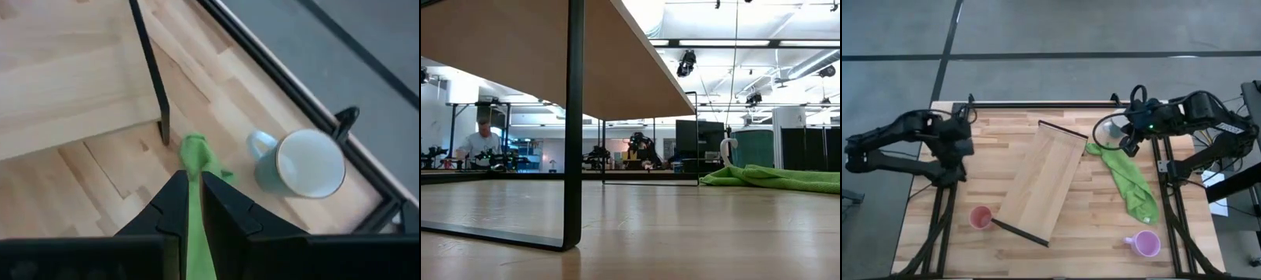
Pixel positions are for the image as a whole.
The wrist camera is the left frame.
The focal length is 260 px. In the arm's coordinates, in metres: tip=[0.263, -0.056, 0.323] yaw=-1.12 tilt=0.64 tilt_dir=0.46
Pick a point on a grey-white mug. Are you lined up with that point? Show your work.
Grey-white mug: pixel (309, 164)
Going straight down, the gripper lands at: (183, 204)
Error right in the image ~ 0.163 m
Error up in the image ~ 0.049 m
Image right, in the arm's axes = (cos(yaw), sin(yaw)) = (cos(-1.12), sin(-1.12)) = (0.436, -0.900)
Image up, in the arm's axes = (-sin(yaw), cos(yaw)) = (0.900, 0.436)
Move = error right * image right + error up * image up = 0.163 * (0.436, -0.900) + 0.049 * (0.900, 0.436) = (0.115, -0.125) m
Target = tip + move = (0.263, -0.056) + (0.115, -0.125) = (0.378, -0.181) m
Distance to move = sqrt(0.115**2 + (-0.125)**2) = 0.170 m
Lined up (within 0.02 m)? 0.170 >= 0.02, so no
